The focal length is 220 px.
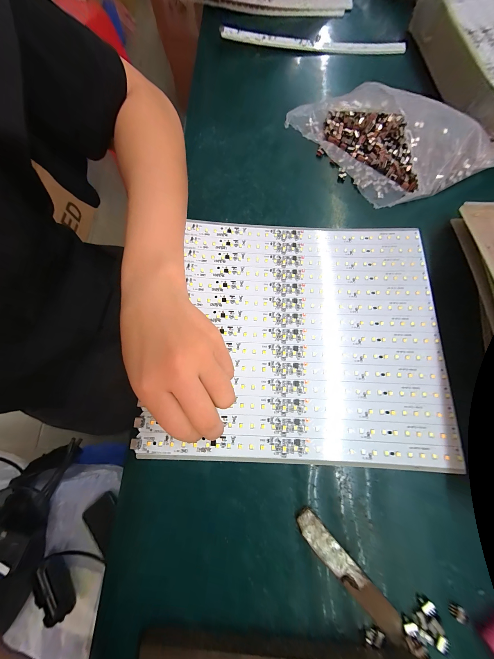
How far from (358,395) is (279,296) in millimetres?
124

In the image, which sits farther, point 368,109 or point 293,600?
point 368,109

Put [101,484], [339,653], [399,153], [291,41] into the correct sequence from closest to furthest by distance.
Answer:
[339,653], [399,153], [291,41], [101,484]

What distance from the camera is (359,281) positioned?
23.7cm

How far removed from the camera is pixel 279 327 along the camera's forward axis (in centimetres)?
22.4

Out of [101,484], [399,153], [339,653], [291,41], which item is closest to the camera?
[339,653]

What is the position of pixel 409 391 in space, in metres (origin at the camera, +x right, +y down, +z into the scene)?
(0.154, 0.059, 0.205)

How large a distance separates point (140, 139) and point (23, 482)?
744 mm

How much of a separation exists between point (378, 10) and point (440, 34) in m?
0.18

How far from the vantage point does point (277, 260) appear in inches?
9.66

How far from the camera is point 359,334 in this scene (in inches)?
8.72

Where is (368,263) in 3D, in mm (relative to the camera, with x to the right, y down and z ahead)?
(136, -74, 243)

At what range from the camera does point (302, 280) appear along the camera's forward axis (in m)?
0.24

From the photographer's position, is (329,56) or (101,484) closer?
(329,56)

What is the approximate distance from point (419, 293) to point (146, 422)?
11.82 inches

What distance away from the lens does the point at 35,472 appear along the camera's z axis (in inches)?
20.75

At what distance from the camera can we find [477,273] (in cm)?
21.1

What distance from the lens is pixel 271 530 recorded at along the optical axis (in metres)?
0.18

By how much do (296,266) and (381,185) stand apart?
6.18 inches

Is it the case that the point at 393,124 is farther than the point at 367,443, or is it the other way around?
the point at 393,124

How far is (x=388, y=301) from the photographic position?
230mm

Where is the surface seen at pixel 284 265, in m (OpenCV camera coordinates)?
(0.042, -0.072, 0.244)

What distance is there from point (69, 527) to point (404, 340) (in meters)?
0.75
